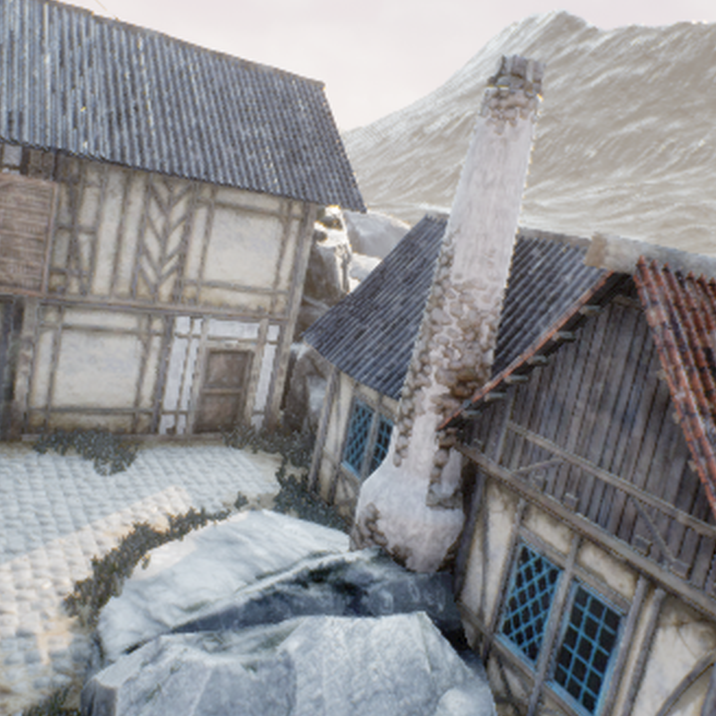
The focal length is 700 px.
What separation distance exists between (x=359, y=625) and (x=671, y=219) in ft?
231

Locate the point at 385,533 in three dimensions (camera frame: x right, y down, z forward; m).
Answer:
(0.36, 2.32, 9.54)

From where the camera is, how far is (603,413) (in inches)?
293

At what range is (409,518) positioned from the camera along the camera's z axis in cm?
931

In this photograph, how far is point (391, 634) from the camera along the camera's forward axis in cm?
800

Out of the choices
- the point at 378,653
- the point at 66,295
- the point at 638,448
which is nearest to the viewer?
the point at 638,448

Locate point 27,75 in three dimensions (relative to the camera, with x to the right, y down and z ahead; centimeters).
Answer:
(-635, -546, 1303)

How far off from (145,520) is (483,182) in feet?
26.2

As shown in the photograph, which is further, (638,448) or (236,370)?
(236,370)

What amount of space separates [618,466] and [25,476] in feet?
34.0

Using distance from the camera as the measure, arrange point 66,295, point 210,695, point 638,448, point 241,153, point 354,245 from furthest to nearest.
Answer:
point 354,245
point 241,153
point 66,295
point 638,448
point 210,695

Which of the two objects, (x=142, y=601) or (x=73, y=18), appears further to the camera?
(x=73, y=18)

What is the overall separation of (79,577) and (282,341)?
24.8 ft

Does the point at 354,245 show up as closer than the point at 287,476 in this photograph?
No

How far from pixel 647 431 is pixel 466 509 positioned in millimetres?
3109

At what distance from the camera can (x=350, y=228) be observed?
41.9 metres

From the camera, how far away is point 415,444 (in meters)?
9.44

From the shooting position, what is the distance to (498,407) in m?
8.76

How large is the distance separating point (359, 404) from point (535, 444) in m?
5.21

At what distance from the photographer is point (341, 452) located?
13361 mm

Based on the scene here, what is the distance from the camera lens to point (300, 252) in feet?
52.8

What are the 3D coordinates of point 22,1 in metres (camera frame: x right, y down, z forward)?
(-7.07, -7.55, 14.21)

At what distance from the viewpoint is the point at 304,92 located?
1761 cm
